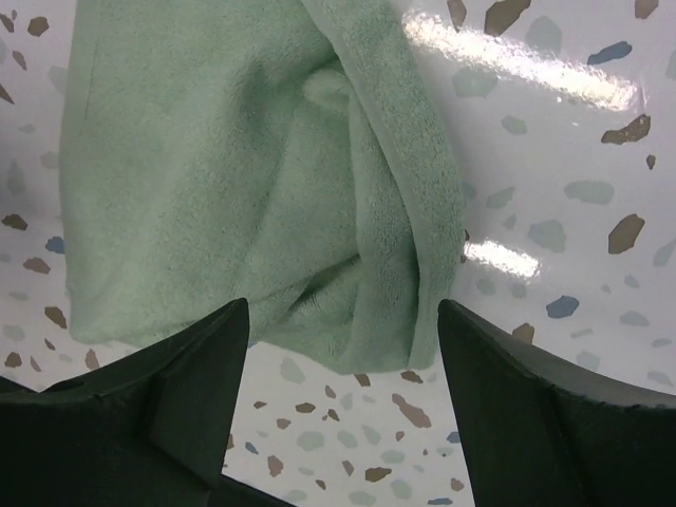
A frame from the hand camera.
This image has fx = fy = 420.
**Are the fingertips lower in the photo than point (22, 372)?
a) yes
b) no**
b)

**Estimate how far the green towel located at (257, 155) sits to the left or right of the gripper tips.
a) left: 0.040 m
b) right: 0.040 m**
a)

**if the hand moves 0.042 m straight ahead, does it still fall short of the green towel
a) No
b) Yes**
b)

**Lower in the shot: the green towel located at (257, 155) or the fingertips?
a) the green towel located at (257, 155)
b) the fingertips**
b)

